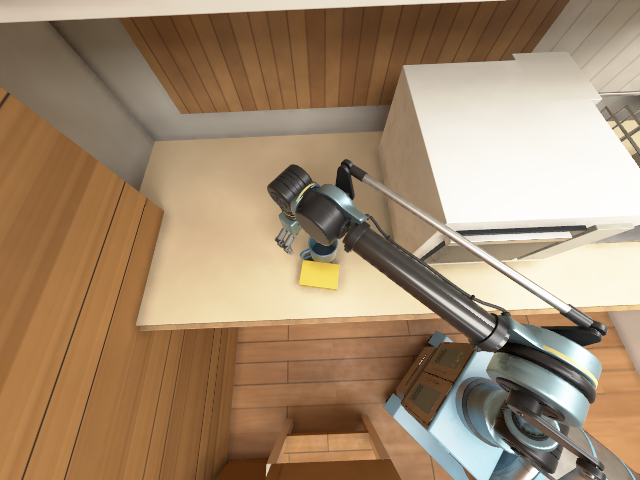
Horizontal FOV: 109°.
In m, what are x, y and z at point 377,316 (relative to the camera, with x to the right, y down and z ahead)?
(0.180, 0.239, 0.711)

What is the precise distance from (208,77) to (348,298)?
0.972m

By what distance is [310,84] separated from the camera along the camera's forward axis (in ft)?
2.990

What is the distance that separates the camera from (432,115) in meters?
0.567

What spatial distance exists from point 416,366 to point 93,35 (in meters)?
2.005

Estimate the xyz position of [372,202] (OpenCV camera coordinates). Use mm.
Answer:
(195, -139, 845)

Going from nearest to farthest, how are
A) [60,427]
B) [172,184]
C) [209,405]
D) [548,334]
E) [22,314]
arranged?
[548,334] < [22,314] < [60,427] < [172,184] < [209,405]

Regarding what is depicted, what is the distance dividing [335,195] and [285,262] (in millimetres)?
397

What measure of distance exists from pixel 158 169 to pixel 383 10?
97.8cm

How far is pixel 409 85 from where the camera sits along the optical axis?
0.611 m

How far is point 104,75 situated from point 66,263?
835mm

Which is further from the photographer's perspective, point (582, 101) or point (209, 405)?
point (209, 405)

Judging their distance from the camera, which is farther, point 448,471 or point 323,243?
point 448,471

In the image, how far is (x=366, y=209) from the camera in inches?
32.83

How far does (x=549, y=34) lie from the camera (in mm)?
785

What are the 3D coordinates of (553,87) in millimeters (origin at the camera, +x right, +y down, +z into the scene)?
(614, -401, 598)

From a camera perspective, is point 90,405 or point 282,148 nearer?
point 90,405

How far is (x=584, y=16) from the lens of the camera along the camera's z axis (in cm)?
74.3

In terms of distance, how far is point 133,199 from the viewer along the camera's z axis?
0.707m

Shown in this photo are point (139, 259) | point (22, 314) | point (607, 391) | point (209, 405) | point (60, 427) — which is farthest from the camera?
point (607, 391)

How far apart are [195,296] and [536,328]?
82.7 centimetres

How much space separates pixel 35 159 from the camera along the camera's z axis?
0.465m

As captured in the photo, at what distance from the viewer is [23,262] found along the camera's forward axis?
440 mm
